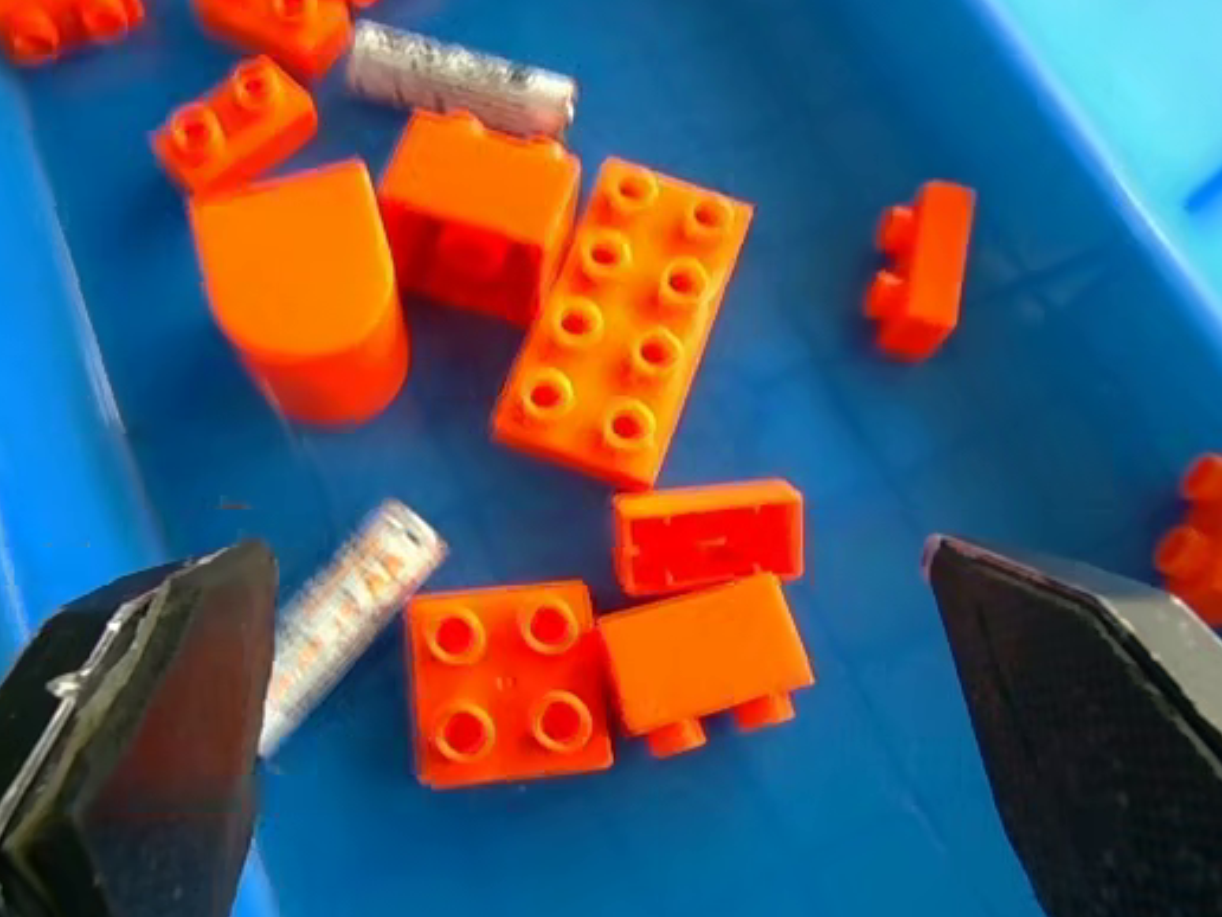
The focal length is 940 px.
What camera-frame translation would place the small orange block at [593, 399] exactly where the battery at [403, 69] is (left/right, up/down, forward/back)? left by 0.036 m, up by 0.068 m, forward by 0.021 m
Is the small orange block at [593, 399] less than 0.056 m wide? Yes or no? yes
